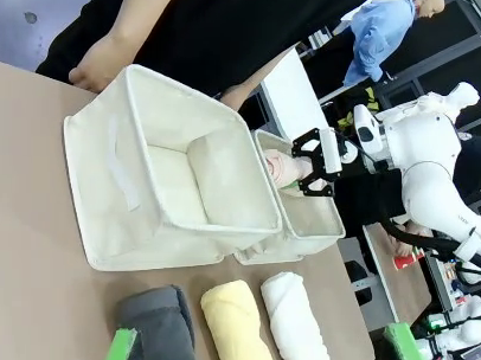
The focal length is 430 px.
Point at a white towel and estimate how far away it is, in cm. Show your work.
Position in the image: (294, 325)
Edge pixels: (273, 337), (317, 322)
Apparent size = √((317 − 273)² + (337 − 322)²) = 46 px
Real size ≈ 8.4 cm
Distance = focal length × real size / apparent size = 430 × 8.4 / 46 = 78.5 cm
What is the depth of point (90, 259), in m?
0.484
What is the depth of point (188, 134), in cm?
68.6
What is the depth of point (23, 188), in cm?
43.8
